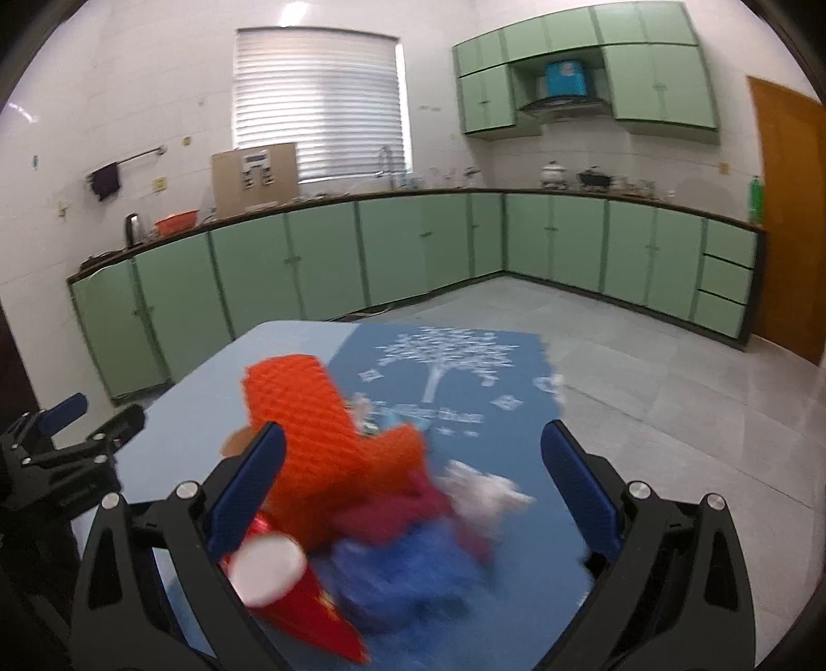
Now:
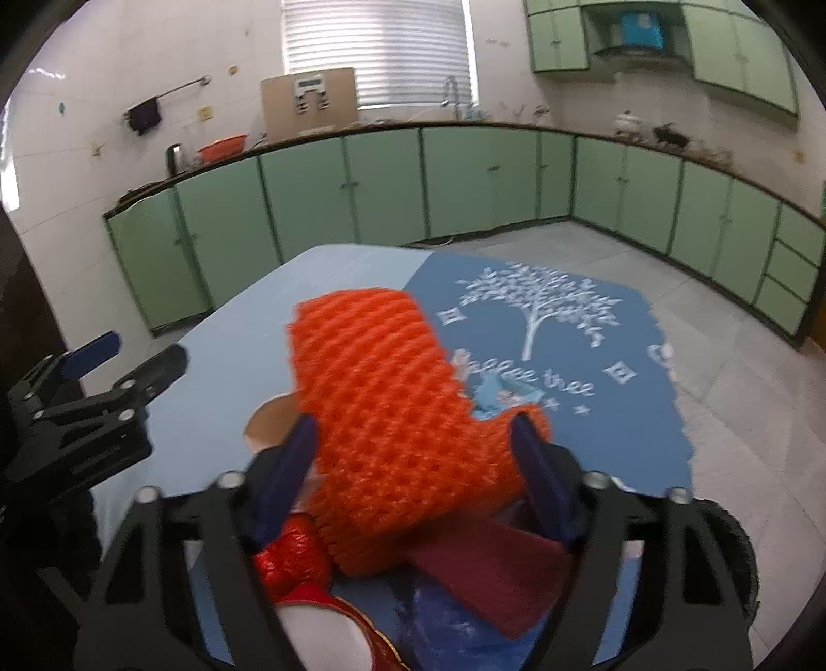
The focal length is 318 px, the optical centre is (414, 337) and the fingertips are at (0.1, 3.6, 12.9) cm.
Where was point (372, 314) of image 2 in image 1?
[292, 370]
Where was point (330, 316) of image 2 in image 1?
[266, 373]
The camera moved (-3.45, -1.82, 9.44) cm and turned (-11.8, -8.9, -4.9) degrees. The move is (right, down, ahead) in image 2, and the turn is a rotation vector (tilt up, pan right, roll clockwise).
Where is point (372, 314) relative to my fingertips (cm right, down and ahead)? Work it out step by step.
In image 1: (292, 370)
Lens distortion: too large to triangulate
Estimated depth ≈ 14.6 cm
Right of the camera = (x - centre x) * depth / focal length = (372 - 414) * 14.6 / 318 = -1.9 cm
Down from the camera = (y - centre y) * depth / focal length = (314 - 337) * 14.6 / 318 = -1.1 cm
From the fingertips = (right, down, depth) - fingertips = (-1.9, -1.1, 14.6) - (0.1, 3.6, 12.9) = (-2.0, -4.7, 1.7) cm
If I closed now, would that point be between the fingertips? no
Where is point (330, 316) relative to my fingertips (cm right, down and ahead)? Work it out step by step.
In image 1: (266, 373)
Lens distortion: too large to triangulate
Estimated depth ≈ 14.2 cm
Right of the camera ≈ -3.9 cm
Down from the camera ≈ -1.0 cm
From the fingertips = (right, down, depth) - fingertips = (-3.9, -1.0, 14.2) - (0.1, 3.6, 12.9) = (-4.0, -4.6, 1.3) cm
If I closed now, would that point be between the fingertips? no
